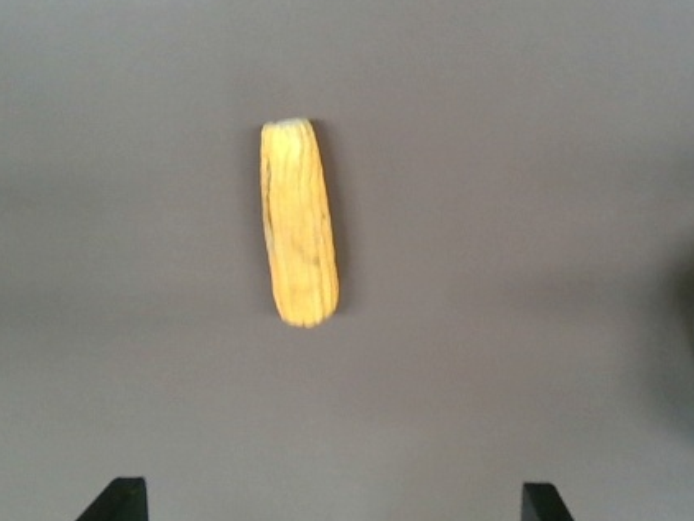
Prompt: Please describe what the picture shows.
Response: The picture shows an elongated yellow object resembling an ear of corn on a plain grey surface, with two dark gripper tips at the bottom edge and a dark blurred area at the right.

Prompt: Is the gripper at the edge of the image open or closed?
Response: The gripper is open, with its two fingertips apart.

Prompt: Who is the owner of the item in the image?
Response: The owner of the item cannot be determined from the photo.

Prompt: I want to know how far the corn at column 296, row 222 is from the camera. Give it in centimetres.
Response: roughly 46.0 cm

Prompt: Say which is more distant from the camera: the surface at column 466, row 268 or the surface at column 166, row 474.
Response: the surface at column 166, row 474

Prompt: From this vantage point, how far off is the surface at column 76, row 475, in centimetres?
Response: roughly 62.0 cm

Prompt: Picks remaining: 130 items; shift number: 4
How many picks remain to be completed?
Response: 130 items

